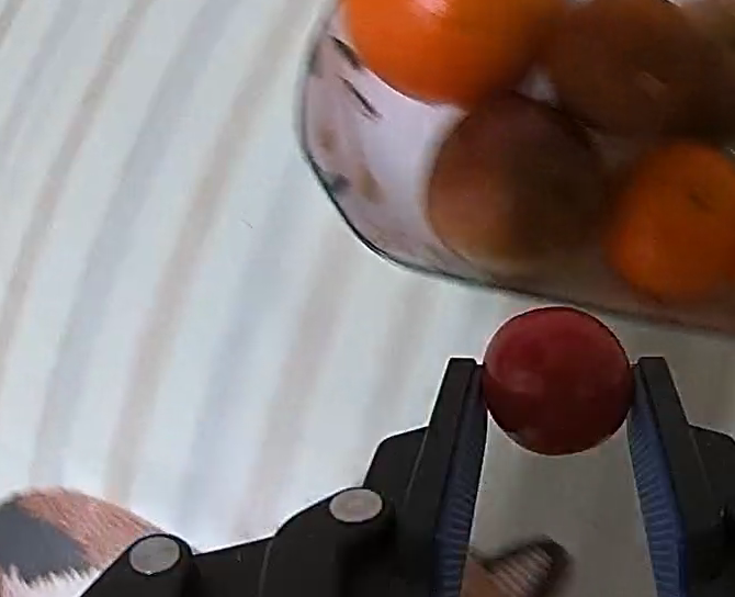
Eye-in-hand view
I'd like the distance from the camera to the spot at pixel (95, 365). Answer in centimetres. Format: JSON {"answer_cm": 27.4}
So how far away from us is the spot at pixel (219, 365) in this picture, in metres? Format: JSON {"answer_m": 0.271}
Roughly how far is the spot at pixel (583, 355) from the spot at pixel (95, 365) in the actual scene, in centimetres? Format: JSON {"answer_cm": 23.0}
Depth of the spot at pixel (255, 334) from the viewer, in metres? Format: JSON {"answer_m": 0.271}
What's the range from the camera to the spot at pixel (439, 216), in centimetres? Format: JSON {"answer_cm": 21.9}
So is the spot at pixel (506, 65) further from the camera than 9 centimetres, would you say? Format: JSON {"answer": true}
